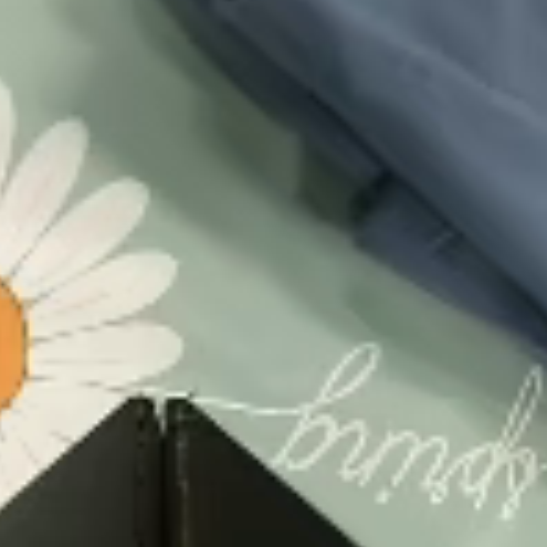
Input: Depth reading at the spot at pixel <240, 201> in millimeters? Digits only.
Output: 328
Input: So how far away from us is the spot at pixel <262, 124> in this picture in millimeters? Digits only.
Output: 332
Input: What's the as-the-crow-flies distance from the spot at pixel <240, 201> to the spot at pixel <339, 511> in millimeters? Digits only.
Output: 86
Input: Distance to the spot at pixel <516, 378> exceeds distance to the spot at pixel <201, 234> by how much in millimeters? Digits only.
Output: 68
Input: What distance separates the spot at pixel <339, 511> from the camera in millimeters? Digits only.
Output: 350
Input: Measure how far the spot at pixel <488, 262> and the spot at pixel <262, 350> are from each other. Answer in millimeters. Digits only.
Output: 76
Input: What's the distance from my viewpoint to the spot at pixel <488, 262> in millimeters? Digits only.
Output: 371
